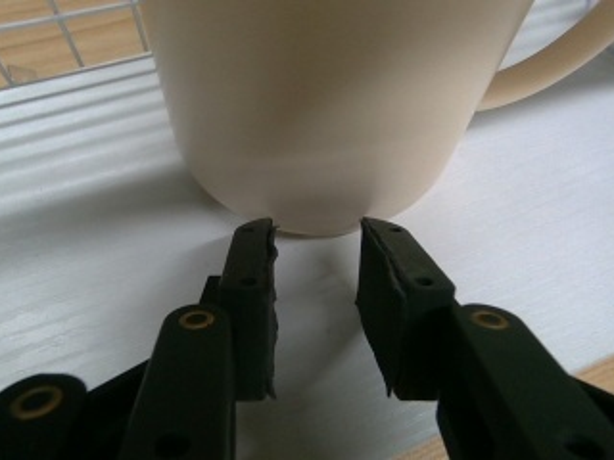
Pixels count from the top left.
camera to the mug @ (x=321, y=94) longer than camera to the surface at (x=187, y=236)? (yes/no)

no

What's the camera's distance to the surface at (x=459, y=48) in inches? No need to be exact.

3 inches

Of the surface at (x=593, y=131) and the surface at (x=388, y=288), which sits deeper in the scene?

the surface at (x=593, y=131)

